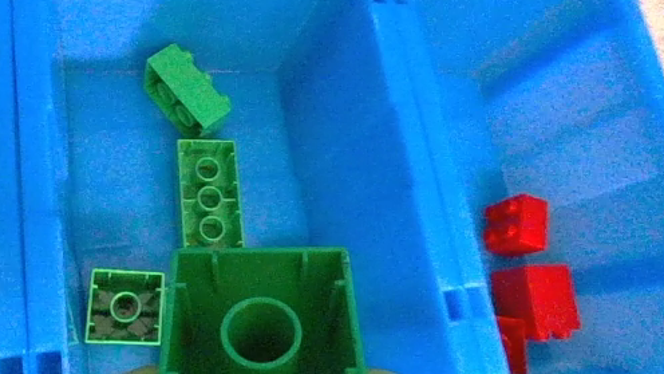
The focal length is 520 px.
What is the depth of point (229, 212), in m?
0.277
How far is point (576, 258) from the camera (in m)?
0.306
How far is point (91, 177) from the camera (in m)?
0.277
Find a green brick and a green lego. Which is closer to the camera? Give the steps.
Green brick: at (126, 298), depth ≈ 23.0 cm
Green lego: at (182, 90), depth ≈ 27.2 cm
Comparison: 23.0 < 27.2
Answer: green brick
